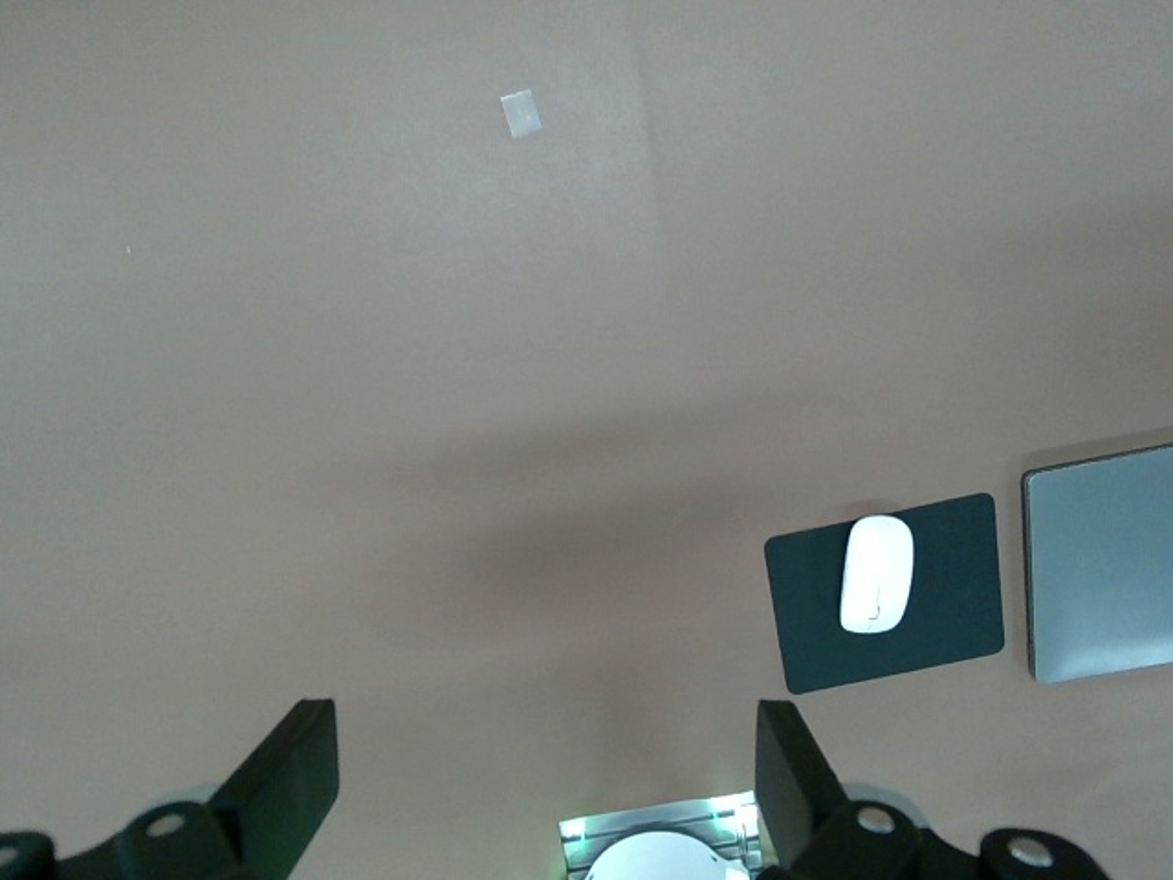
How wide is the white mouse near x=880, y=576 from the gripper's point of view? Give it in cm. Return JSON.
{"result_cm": 5.9}

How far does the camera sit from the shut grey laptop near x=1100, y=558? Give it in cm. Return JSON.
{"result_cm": 63.0}

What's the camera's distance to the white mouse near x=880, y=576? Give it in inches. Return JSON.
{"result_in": 24.3}

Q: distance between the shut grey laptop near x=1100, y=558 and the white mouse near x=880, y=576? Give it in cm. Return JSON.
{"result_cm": 20.4}

